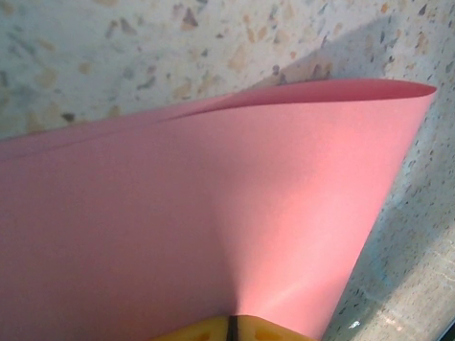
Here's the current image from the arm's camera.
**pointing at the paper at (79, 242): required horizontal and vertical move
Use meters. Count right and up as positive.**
(-0.022, 0.043)

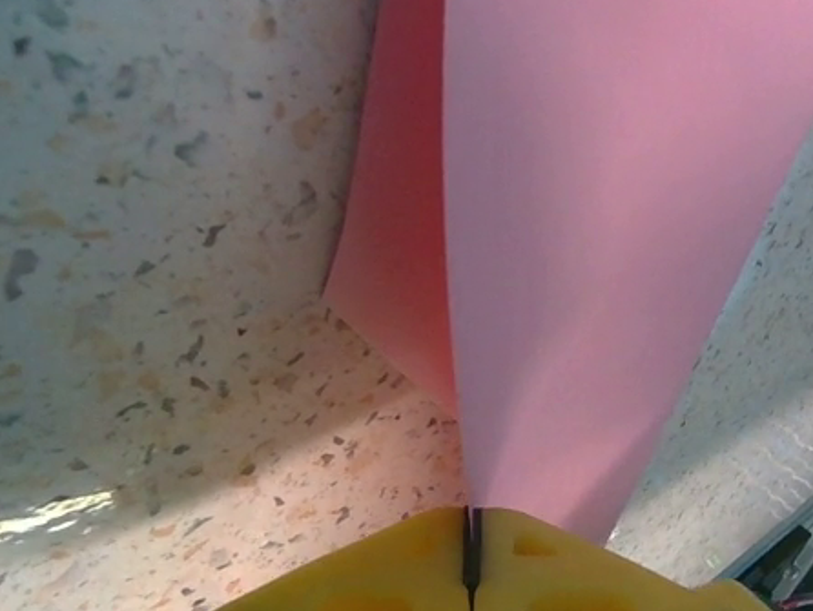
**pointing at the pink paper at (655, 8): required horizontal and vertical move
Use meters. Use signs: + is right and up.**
(0.023, 0.063)

